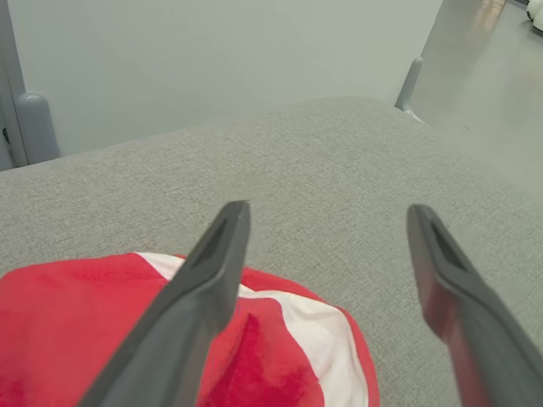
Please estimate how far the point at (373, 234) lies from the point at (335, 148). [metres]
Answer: That's roughly 0.132 m.
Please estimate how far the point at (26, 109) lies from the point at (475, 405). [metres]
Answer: That's roughly 0.723 m.
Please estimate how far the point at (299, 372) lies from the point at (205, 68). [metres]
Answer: That's roughly 0.687 m.
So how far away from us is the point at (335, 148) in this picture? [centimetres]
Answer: I'd say 43.4 cm.
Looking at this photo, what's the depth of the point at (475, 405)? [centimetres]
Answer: Roughly 6.3 cm from the viewpoint.
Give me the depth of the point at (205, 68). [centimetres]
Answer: 77.0 cm or so.
